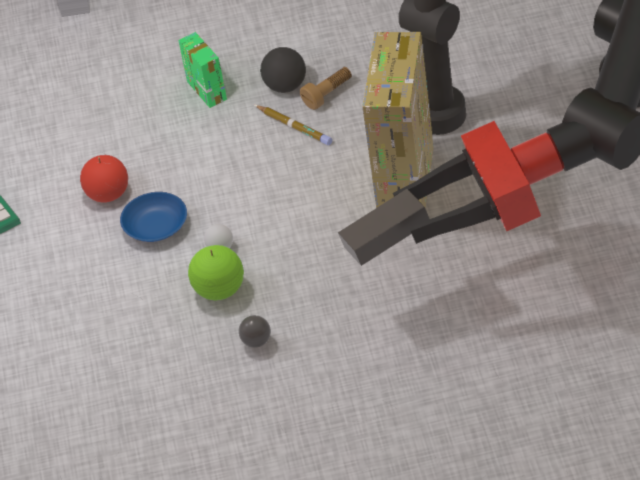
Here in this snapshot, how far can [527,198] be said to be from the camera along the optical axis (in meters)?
2.962

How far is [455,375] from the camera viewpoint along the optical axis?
3.006 m

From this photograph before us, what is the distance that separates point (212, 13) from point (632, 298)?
2.827 ft

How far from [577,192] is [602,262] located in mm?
135

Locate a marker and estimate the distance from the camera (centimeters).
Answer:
[295,125], 334.3 centimeters

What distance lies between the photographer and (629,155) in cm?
300.8

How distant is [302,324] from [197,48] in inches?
19.64

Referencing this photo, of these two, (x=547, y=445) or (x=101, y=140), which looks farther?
(x=101, y=140)

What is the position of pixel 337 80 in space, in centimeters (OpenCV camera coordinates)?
(2.5, -23.1, 337.7)

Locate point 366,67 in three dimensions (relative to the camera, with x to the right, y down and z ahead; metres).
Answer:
(0.068, -0.253, 3.426)

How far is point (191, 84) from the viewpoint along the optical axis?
3431 millimetres

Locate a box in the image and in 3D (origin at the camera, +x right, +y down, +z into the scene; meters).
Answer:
[383,227], at (0.082, -0.016, 3.002)

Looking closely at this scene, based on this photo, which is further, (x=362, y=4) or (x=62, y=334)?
(x=362, y=4)

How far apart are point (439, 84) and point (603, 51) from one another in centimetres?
28.5

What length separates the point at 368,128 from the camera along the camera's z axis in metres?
3.077

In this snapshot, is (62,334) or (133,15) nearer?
(62,334)

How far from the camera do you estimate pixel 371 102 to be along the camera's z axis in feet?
10.013

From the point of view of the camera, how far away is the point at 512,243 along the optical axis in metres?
3.153

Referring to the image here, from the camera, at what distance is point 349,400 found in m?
2.998
